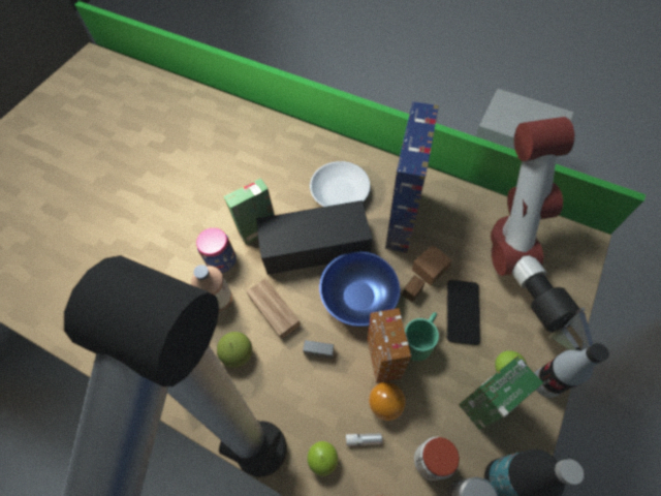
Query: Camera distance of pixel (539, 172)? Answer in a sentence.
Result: It's roughly 90.9 cm from the lens.
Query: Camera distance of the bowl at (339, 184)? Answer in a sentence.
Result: It's roughly 121.9 cm from the lens.
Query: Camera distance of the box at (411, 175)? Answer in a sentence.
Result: It's roughly 85.6 cm from the lens.
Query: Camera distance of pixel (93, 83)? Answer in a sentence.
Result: It's roughly 145.3 cm from the lens.
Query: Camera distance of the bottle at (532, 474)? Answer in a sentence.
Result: It's roughly 67.9 cm from the lens.
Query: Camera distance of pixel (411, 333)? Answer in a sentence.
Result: It's roughly 101.2 cm from the lens.
